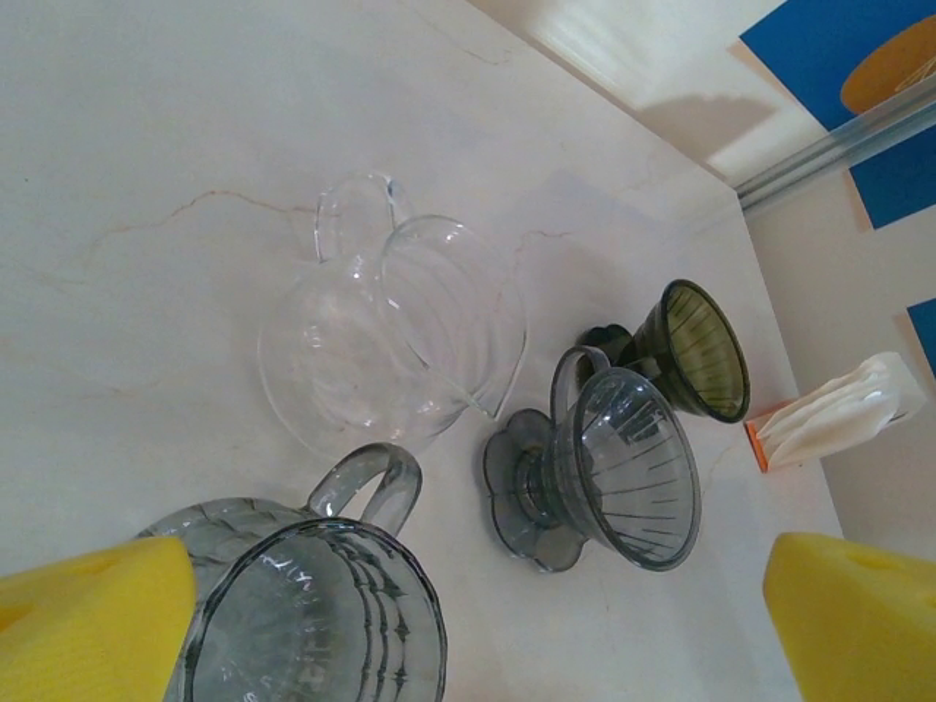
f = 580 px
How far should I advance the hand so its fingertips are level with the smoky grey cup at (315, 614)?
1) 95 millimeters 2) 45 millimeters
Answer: 1
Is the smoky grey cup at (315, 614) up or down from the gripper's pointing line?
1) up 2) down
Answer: 2
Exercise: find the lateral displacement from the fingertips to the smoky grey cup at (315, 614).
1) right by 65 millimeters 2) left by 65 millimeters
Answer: 2
